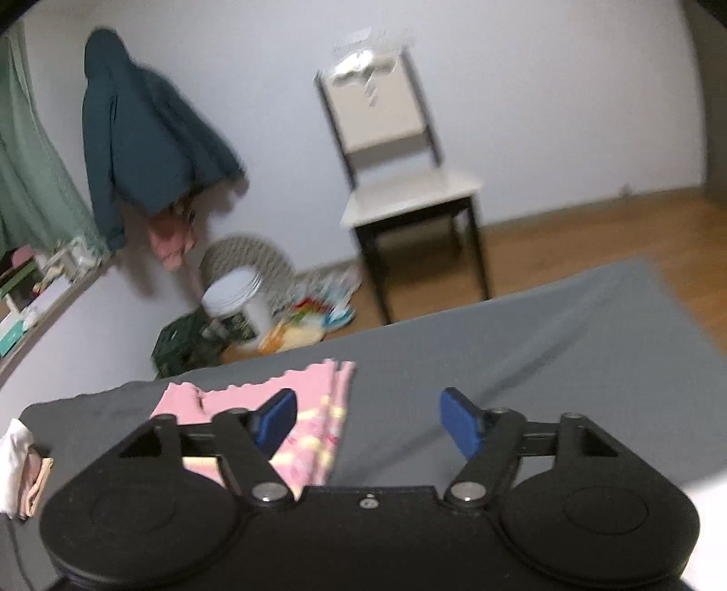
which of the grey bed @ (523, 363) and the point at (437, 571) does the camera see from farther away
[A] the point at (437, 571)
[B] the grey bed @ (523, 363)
[B]
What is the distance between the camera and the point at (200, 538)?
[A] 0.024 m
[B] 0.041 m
[B]
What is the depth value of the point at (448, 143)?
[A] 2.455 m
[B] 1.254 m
[B]
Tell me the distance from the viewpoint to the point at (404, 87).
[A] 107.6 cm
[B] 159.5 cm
[A]
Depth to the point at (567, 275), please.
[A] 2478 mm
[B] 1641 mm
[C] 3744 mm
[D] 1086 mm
[D]
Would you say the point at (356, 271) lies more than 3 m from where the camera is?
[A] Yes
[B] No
[B]
